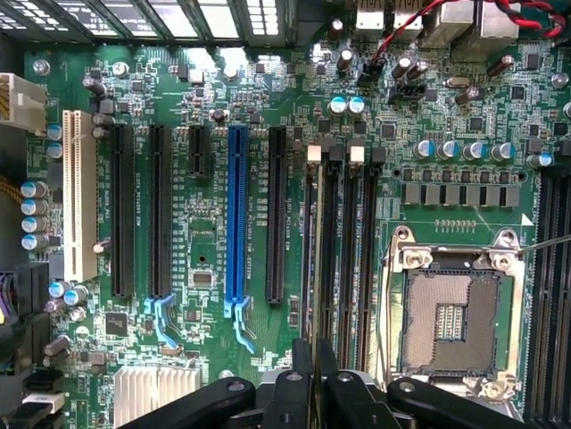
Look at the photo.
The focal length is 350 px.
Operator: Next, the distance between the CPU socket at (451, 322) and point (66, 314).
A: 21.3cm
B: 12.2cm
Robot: A
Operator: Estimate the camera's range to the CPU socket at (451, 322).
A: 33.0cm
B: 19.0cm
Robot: B
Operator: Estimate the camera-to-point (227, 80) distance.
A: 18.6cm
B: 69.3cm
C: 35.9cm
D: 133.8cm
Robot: A
